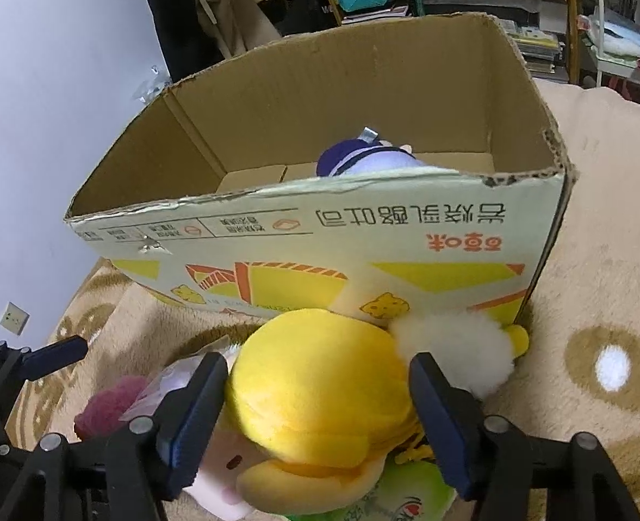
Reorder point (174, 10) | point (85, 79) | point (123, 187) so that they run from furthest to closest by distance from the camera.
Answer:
point (85, 79), point (174, 10), point (123, 187)

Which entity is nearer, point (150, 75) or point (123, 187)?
point (123, 187)

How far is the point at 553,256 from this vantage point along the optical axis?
6.65 inches

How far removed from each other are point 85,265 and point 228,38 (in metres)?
0.890

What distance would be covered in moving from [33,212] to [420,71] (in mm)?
1146

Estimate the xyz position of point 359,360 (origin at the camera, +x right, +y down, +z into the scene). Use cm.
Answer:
(1.4, 3.5, 11.2)

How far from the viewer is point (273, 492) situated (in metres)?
0.081

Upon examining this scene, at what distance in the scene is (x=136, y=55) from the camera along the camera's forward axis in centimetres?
87.9

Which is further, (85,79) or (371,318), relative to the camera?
(85,79)

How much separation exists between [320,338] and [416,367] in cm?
3.5

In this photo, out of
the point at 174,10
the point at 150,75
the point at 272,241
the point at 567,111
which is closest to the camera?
the point at 272,241

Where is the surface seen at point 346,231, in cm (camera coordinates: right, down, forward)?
(0.8, -0.9, 10.8)

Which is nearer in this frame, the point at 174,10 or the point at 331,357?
the point at 331,357

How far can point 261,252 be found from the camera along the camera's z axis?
0.134 m

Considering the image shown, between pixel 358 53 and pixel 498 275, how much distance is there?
0.524 ft

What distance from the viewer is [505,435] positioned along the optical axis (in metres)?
0.065

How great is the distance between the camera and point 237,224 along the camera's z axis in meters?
0.118

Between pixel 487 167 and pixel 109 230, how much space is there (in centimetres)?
24.3

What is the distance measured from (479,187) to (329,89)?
0.558 ft

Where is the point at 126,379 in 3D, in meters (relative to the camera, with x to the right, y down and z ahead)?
(-0.131, 0.080, 0.191)

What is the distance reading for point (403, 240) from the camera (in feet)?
0.348

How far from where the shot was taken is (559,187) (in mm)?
71

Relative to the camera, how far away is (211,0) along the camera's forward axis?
710 millimetres
